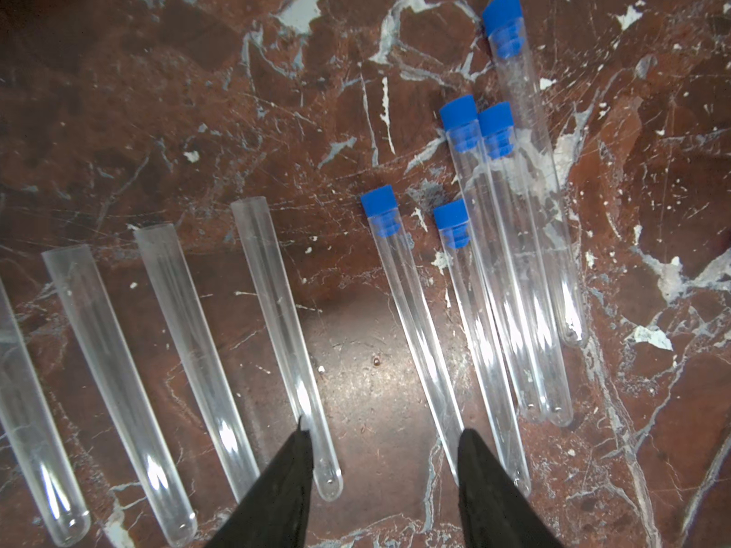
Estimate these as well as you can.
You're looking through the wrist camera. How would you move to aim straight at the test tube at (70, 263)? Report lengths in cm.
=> Left 14.4 centimetres, then up 2.8 centimetres
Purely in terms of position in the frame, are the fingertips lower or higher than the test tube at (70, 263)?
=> Lower
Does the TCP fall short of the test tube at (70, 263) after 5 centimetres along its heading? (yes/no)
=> Yes
